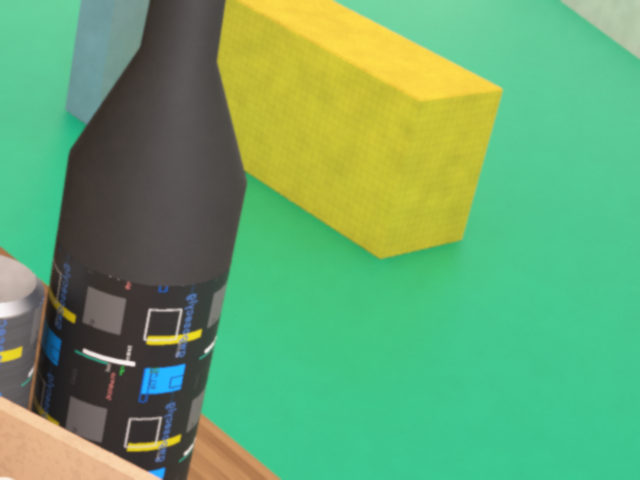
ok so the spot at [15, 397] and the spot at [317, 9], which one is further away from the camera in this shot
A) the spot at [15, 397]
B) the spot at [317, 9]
B) the spot at [317, 9]
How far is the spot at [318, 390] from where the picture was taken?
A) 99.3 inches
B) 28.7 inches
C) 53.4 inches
A) 99.3 inches
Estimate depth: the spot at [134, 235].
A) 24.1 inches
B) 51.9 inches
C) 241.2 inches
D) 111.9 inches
A) 24.1 inches
